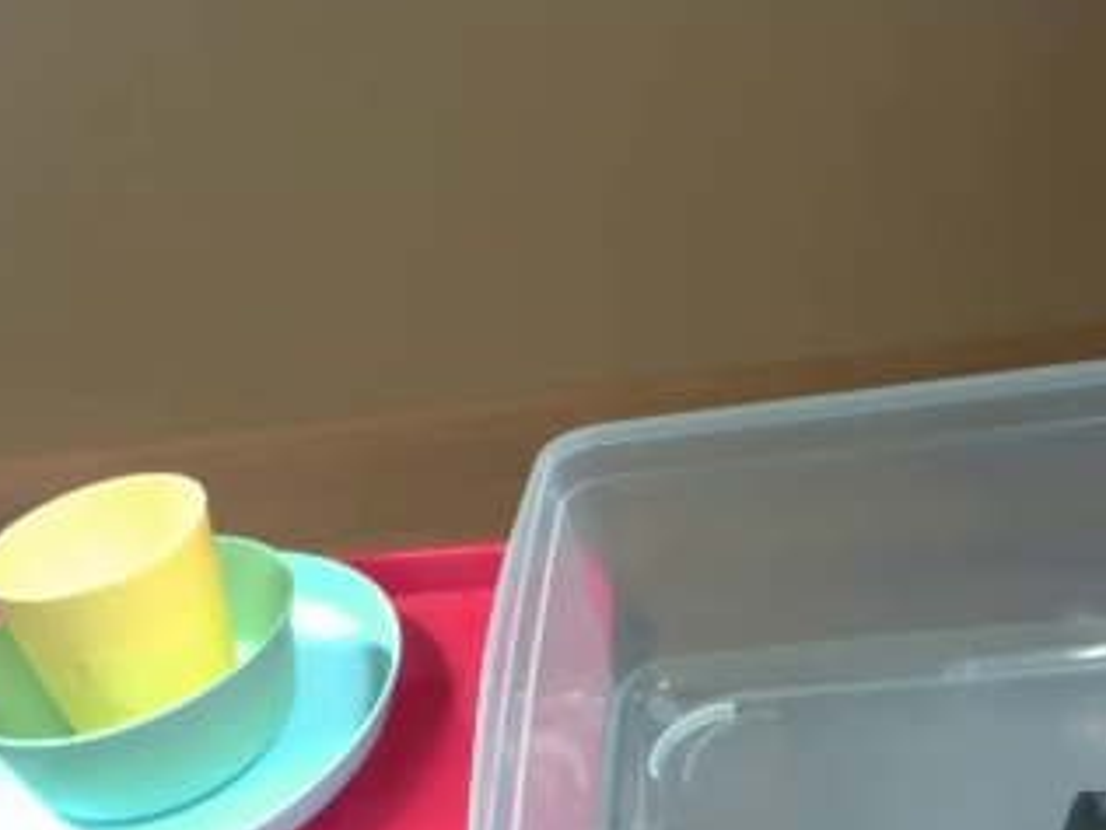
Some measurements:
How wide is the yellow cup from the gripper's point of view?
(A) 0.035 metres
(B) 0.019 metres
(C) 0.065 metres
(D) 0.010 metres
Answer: C
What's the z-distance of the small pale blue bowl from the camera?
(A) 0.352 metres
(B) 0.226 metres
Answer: A
